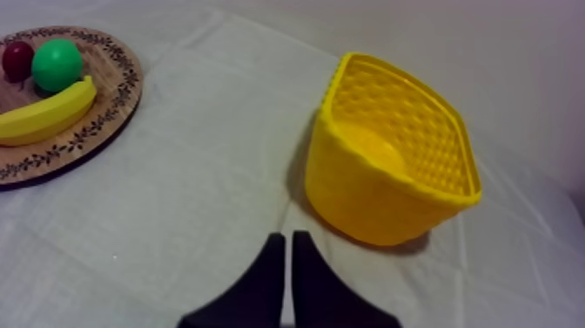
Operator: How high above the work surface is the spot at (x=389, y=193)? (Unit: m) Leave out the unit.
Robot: 0.088
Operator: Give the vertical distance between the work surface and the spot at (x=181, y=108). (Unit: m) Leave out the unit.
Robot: 0.000
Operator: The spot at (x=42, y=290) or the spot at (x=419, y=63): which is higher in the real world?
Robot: spot at (x=419, y=63)
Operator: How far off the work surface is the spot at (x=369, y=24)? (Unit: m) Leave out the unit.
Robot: 0.085
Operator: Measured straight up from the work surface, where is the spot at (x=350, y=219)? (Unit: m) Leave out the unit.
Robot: 0.033
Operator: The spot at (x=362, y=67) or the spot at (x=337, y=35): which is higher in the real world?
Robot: spot at (x=362, y=67)
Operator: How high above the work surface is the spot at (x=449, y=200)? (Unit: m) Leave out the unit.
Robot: 0.105
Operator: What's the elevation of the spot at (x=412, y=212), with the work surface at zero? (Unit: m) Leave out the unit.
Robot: 0.078
